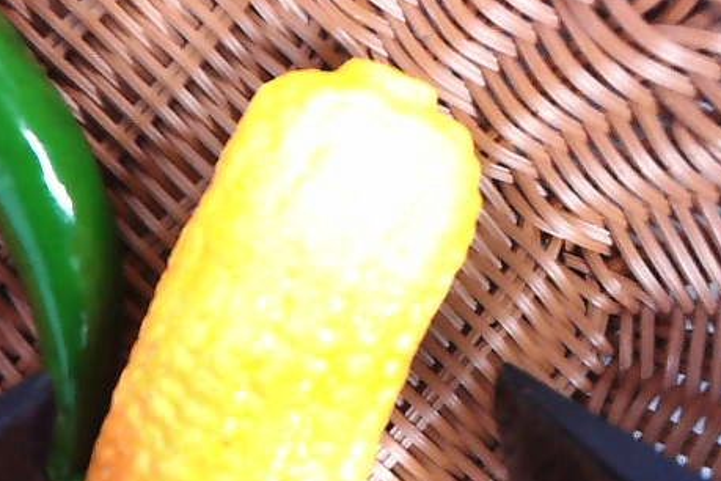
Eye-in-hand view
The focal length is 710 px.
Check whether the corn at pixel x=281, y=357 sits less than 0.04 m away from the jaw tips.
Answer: Yes.
